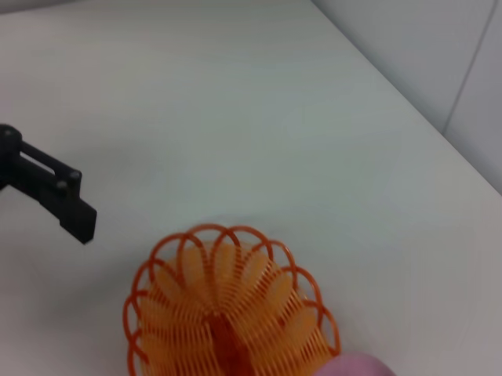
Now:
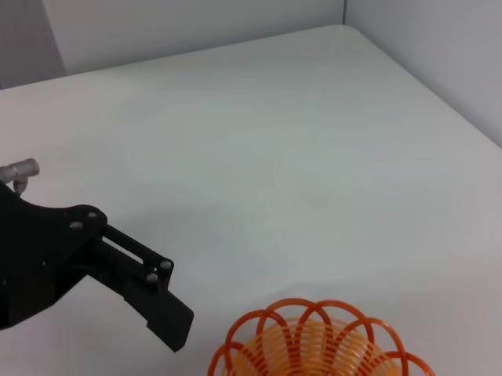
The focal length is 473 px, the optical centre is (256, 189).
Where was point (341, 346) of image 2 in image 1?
[248, 264]
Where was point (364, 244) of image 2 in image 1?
[280, 183]
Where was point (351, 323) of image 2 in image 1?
[256, 245]
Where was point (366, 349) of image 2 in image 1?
[267, 266]
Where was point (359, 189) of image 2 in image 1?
[282, 134]
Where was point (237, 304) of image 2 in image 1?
[164, 231]
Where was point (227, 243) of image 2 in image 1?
[159, 178]
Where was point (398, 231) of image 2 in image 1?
[311, 172]
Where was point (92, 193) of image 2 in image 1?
[31, 127]
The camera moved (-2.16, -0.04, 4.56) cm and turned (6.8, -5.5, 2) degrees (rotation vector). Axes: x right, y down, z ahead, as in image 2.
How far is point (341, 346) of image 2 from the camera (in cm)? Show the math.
Match in image 1: (248, 264)
Lens distortion: small
Corrected for the turn = (248, 264) rotated by (-6.8, 5.5, -2) degrees = (298, 323)
Shift in x = 298 - 341 = -43 px
Pixels from centre = 298 - 256 = 42 px
Depth = (focal length · move right - pixels from centre · move ahead) / shift = (473 · (-2.16) - 42 · 4.56) / (-43) = (-1021.68 - 191.52) / (-43) = -1213.2 / (-43) = 28.2 cm
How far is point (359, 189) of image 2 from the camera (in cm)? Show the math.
Match in image 1: (282, 134)
Lens distortion: small
Corrected for the turn = (282, 134) rotated by (-6.8, 5.5, -2) degrees = (327, 188)
Shift in x = 327 - 359 = -32 px
Pixels from centre = 327 - 256 = 71 px
Depth = (focal length · move right - pixels from centre · move ahead) / shift = (473 · (-2.16) - 71 · 4.56) / (-32) = (-1021.68 - 323.76) / (-32) = -1345.44 / (-32) = 42.0 cm
